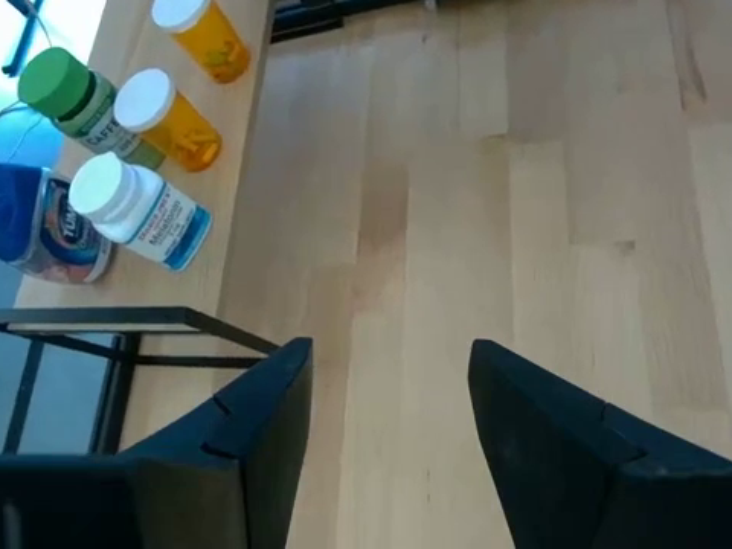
### Should someone behind the camera, looking the same way, grab the white cap at (147, 96) with their right or left hand to avoid reaching across their body?
A: right
B: left
B: left

### Measuring the gap starting at the gripper and ending at the white cap at (147, 96), which direction would the ruler point, from the camera's view, left or right?
A: left
B: right
A: left

